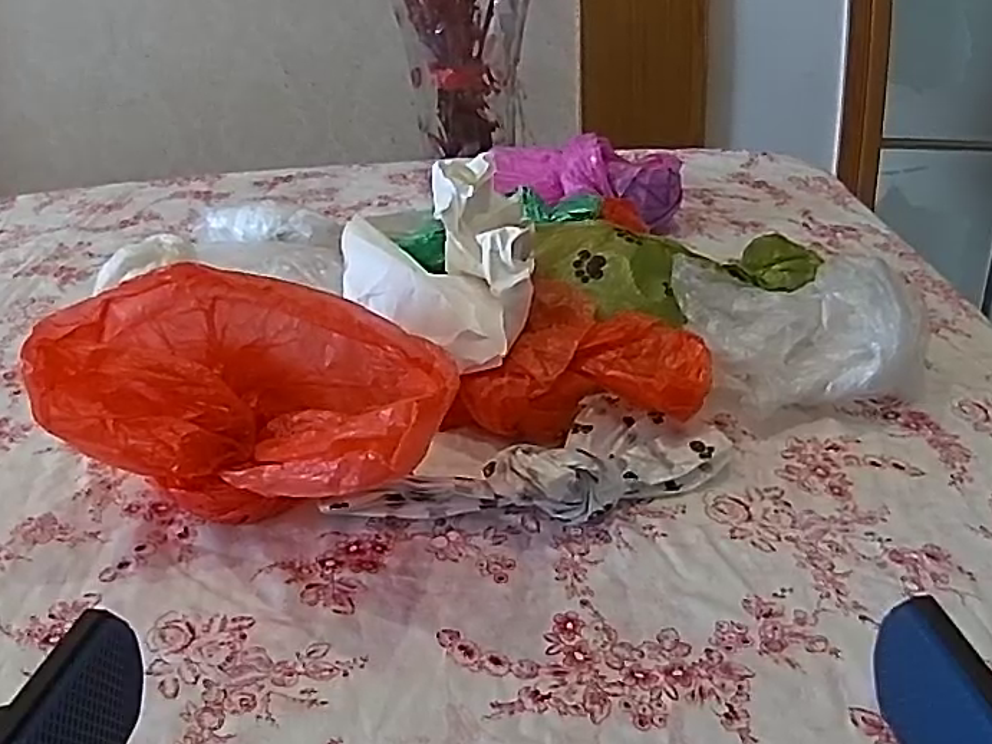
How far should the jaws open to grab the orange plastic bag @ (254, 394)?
3.5 inches
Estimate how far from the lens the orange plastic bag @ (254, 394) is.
12.2 inches
